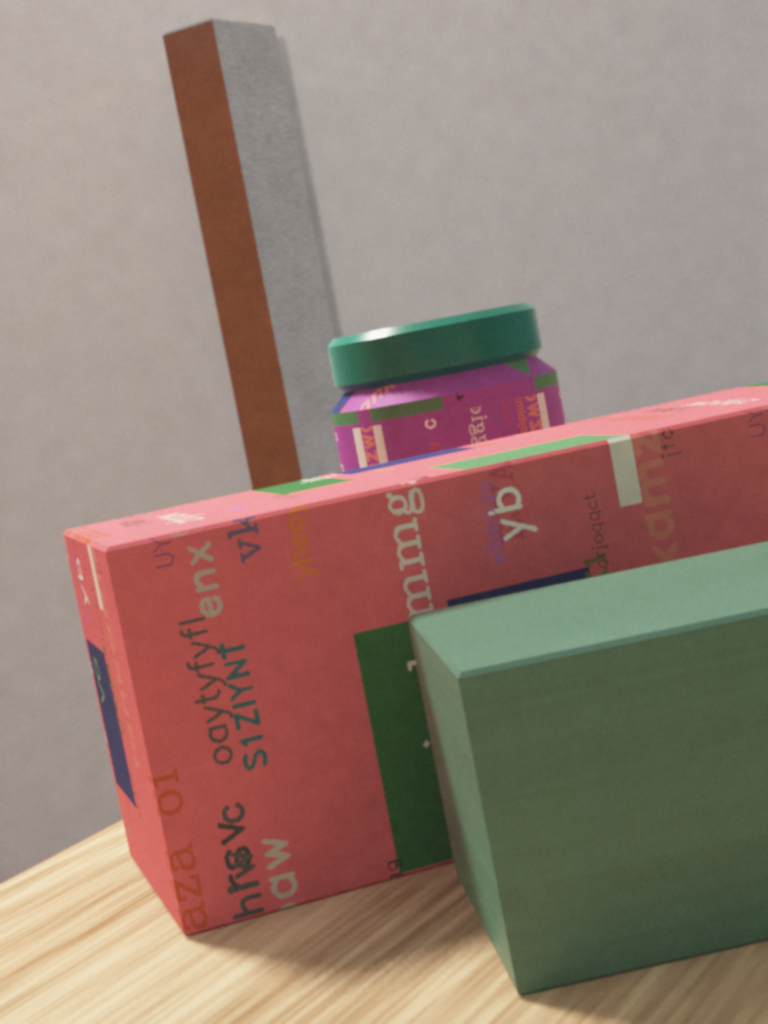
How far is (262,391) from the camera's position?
8.737 feet

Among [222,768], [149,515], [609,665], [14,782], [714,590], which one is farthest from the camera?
[14,782]

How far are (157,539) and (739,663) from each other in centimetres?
11.0

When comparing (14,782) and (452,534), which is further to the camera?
(14,782)

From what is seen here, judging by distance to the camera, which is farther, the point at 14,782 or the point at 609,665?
the point at 14,782

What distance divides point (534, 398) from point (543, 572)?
0.15 metres

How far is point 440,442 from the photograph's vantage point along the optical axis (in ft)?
1.55

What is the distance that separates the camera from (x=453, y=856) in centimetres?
32.8

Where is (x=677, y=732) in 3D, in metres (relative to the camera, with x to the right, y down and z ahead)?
(0.043, 0.032, 0.264)

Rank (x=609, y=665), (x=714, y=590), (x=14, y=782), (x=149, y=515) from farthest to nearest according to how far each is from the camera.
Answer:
(x=14, y=782) > (x=149, y=515) > (x=714, y=590) > (x=609, y=665)

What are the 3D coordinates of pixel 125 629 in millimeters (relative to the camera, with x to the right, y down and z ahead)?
(-46, 21, 319)

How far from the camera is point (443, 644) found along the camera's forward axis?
11.29 inches

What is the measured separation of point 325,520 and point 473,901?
73 millimetres

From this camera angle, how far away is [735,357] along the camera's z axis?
3.01m

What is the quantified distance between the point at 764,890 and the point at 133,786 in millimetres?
136

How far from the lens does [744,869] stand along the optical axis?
10.51 inches

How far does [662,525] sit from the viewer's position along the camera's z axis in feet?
1.14

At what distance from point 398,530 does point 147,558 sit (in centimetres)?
4.7

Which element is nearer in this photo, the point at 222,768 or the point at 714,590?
the point at 714,590

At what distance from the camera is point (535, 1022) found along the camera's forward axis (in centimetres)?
25.5

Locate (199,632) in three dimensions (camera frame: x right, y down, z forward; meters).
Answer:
(-0.033, 0.022, 0.322)

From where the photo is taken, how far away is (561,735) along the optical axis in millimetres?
263
